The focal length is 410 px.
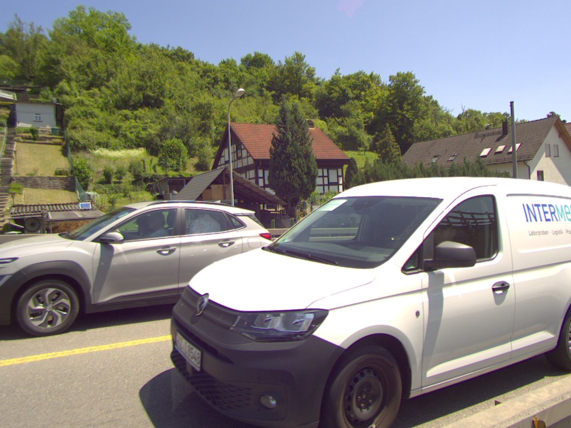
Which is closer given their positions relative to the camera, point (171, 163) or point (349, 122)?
point (171, 163)

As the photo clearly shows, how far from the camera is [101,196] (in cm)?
2872

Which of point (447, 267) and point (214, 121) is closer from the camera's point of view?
point (447, 267)

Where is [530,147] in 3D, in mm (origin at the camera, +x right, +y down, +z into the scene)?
(24742, -6492, 42451)

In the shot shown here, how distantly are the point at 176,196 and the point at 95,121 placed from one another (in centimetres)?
2610

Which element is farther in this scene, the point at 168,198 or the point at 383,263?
the point at 168,198

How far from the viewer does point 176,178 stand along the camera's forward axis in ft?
111

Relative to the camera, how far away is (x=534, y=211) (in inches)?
161

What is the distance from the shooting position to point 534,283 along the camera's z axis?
367cm

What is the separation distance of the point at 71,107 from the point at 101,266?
52.4 m

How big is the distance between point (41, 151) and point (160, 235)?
4356 cm

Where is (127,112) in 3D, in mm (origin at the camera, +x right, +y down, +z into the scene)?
(-20718, -12724, 51954)

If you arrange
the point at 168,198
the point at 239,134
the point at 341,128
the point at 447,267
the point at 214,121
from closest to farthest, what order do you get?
1. the point at 447,267
2. the point at 168,198
3. the point at 239,134
4. the point at 214,121
5. the point at 341,128

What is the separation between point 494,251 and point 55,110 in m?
61.4

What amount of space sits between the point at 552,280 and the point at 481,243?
0.95 m

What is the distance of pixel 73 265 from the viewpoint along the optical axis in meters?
4.95

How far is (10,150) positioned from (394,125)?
57.3 m

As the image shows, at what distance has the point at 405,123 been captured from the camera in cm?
7282

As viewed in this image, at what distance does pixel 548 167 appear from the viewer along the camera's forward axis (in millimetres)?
45738

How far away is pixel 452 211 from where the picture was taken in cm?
491

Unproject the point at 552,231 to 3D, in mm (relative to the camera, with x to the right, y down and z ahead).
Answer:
(2458, 157, 3893)

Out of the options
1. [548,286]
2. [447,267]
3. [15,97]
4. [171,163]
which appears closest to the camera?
[447,267]

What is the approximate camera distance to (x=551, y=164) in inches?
1823
